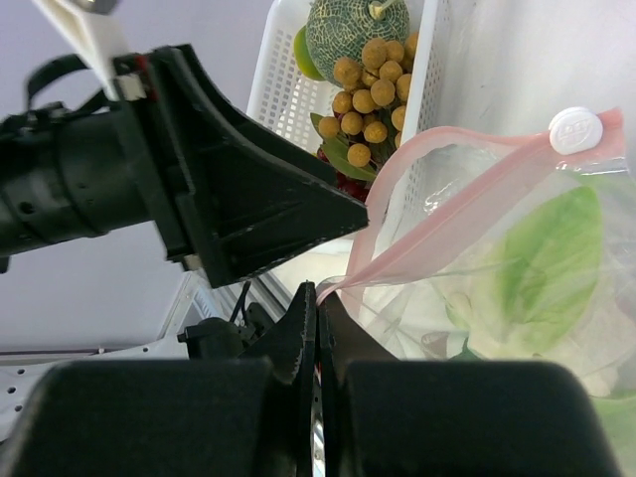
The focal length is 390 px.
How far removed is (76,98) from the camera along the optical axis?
1.666 ft

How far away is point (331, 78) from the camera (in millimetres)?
450

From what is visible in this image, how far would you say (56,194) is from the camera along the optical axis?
165mm

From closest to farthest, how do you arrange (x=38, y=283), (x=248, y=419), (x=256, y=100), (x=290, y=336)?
(x=248, y=419)
(x=290, y=336)
(x=256, y=100)
(x=38, y=283)

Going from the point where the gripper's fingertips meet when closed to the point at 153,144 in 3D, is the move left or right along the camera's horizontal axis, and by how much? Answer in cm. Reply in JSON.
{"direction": "left", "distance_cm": 6.7}

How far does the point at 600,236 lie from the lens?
297 millimetres

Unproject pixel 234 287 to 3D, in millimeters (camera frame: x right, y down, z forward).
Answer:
(-146, 74, 647)

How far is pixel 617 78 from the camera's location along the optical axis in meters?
0.328

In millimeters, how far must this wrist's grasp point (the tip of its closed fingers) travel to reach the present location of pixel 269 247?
49

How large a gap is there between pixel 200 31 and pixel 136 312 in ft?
1.670

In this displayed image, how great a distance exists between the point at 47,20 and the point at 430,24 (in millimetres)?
440

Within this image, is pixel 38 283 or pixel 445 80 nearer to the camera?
pixel 445 80

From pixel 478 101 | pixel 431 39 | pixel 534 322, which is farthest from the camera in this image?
pixel 478 101

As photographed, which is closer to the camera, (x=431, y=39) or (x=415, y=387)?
(x=415, y=387)

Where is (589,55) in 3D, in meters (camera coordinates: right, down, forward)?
(0.241, -0.169, 0.346)

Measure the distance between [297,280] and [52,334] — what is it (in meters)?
0.454

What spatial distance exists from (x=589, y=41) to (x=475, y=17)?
0.130m

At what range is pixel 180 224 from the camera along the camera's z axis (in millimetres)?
172

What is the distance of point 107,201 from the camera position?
0.563 feet

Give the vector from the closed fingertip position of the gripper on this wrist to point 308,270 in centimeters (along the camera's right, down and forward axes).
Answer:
(-1.7, 1.9, 39.1)

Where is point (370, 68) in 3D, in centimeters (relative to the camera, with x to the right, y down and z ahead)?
(4.7, -17.0, 37.6)

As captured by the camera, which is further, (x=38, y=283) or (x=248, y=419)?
(x=38, y=283)

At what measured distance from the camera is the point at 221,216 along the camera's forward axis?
0.567 ft

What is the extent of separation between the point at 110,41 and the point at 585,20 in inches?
15.91

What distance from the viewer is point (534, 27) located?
1.262ft

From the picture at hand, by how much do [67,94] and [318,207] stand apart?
0.489 m

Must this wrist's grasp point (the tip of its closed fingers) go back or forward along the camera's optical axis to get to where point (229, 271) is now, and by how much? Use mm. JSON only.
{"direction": "forward", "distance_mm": 26}
